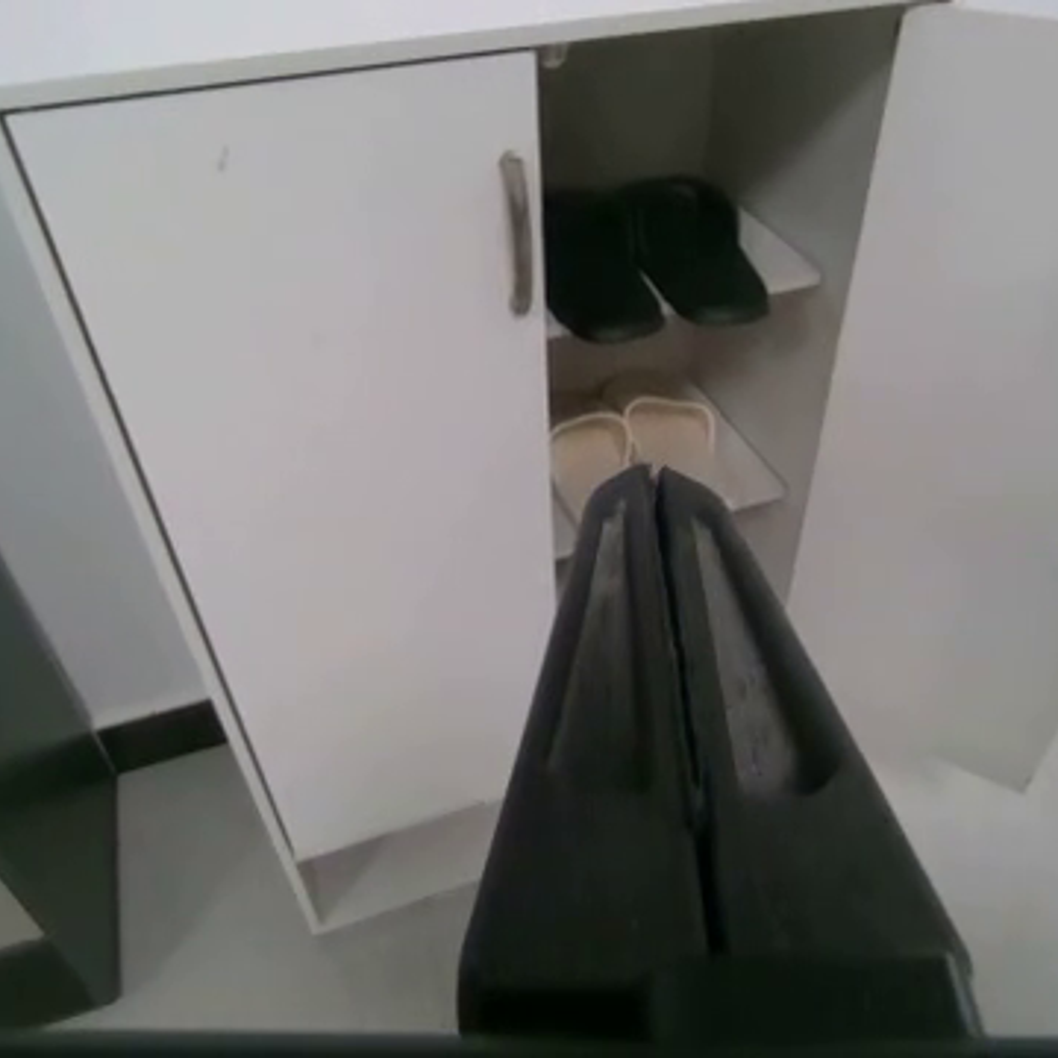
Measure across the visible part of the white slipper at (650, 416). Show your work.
Physical size ≈ 11.3 cm
Edges: (603, 394), (714, 446)
Apparent size = √((714 − 603)² + (446 − 394)²) = 123 px
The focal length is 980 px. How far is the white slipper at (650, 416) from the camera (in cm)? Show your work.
Distance from the camera = focal length × physical size / apparent size = 980 × 11.3 / 123 = 90.0 cm
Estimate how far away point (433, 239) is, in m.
0.501
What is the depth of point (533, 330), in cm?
55.5
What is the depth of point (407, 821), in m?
0.827
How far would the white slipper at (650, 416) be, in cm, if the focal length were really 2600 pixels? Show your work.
Distance from the camera = focal length × physical size / apparent size = 2600 × 11.3 / 123 = 238.9 cm
